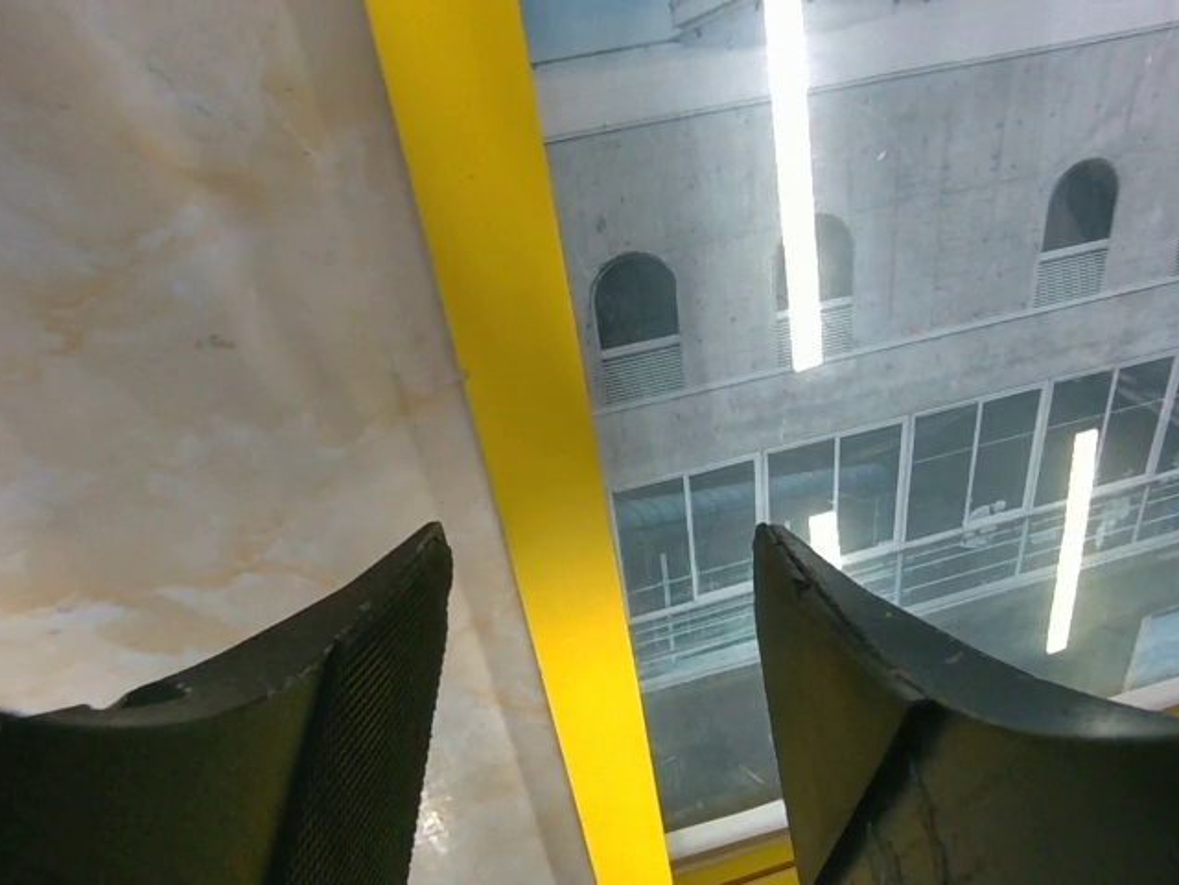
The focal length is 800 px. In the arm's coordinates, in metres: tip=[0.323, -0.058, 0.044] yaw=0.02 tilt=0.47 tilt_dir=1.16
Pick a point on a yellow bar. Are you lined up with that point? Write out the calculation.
Yellow bar: pixel (452, 45)
Going straight down, the gripper lands at: (581, 485)
Gap right in the picture: about -0.020 m
Gap up in the picture: about 0.084 m
Picture right, in the arm's axes = (cos(yaw), sin(yaw)) = (cos(0.02), sin(0.02)) = (1.000, 0.020)
Picture up, in the arm's axes = (-sin(yaw), cos(yaw)) = (-0.020, 1.000)
Move = gap right * picture right + gap up * picture up = -0.020 * (1.000, 0.020) + 0.084 * (-0.020, 1.000) = (-0.022, 0.084) m
Target = tip + move = (0.323, -0.058) + (-0.022, 0.084) = (0.301, 0.026) m
Distance to move = sqrt((-0.022)^2 + 0.084^2) = 0.087 m
Lined up (within 0.02 m)? 0.087 >= 0.02, so no
